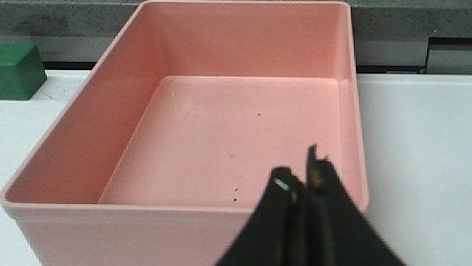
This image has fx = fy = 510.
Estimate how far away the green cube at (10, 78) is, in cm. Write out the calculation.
Physical size ≈ 6.4 cm
Opposite edges: (10, 44), (10, 98)
Apparent size = 98 - 44 = 54 px
Depth = focal length · physical size / apparent size = 510 · 6.4 / 54 = 60.4 cm
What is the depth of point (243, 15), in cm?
59.3
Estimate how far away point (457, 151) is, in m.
0.519
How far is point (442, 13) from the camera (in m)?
0.599
